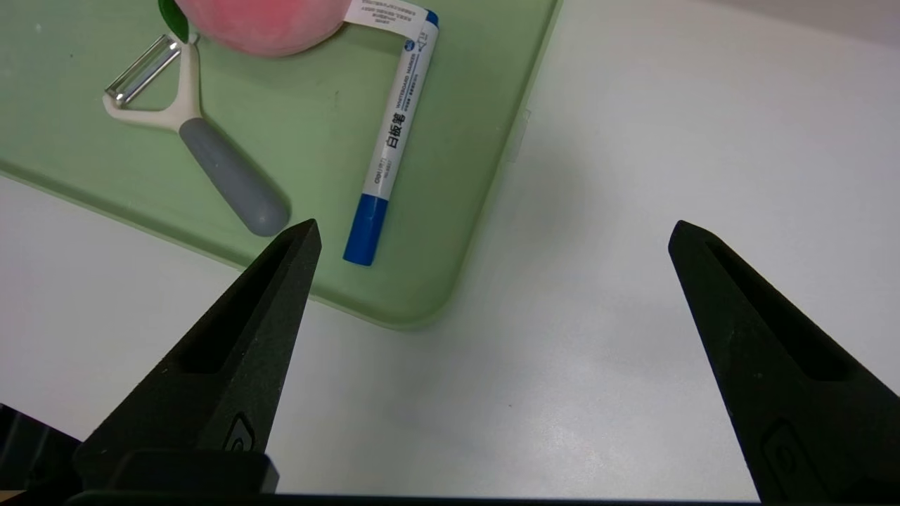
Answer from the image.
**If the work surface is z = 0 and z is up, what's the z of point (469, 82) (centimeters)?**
0.0 centimetres

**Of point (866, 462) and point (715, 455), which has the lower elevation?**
Point (715, 455)

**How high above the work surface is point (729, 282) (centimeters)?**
16.0 centimetres

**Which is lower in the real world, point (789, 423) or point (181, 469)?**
Point (789, 423)

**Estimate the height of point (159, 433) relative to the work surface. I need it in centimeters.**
20.1 centimetres

